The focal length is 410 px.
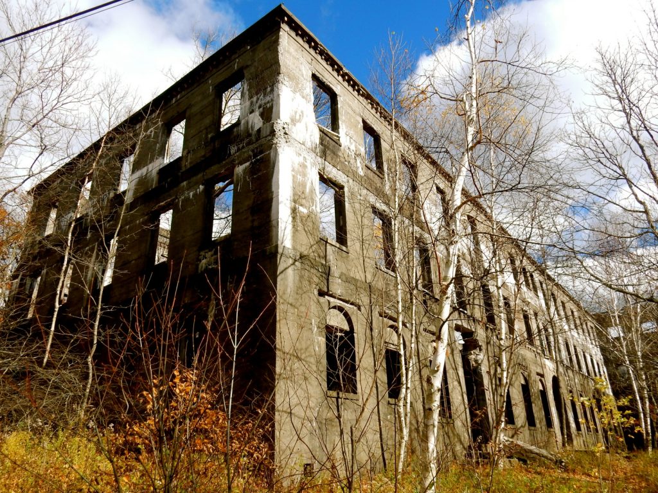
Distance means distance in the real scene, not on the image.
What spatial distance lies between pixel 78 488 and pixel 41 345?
27.3ft

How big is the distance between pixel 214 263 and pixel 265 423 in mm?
4392

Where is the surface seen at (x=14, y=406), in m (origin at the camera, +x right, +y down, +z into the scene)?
(-6.47, 3.29, 8.52)

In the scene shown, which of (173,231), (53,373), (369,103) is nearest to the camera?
(53,373)

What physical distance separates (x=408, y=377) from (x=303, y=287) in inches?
120

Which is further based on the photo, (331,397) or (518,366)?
(518,366)

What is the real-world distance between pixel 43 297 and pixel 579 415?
98.8 ft

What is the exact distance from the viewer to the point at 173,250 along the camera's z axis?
11852mm

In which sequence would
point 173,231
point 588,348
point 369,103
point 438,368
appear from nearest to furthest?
point 438,368
point 173,231
point 369,103
point 588,348

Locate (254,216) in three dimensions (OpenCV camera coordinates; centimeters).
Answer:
(-183, -74, 1010)

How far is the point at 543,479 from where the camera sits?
9.97 meters

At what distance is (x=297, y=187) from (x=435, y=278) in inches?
270

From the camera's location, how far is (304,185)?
10656mm

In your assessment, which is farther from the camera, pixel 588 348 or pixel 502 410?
pixel 588 348

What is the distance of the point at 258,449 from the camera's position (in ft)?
24.4

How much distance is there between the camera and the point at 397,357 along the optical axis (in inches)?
437

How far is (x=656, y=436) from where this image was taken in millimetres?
19219

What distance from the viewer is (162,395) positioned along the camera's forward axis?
3.25 metres

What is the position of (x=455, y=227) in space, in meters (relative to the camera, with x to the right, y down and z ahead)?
(2.31, -0.35, 7.54)

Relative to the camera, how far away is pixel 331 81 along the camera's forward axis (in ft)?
44.5

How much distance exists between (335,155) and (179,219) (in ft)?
16.4

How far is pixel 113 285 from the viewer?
13.5 meters

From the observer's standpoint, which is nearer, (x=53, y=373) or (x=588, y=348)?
(x=53, y=373)
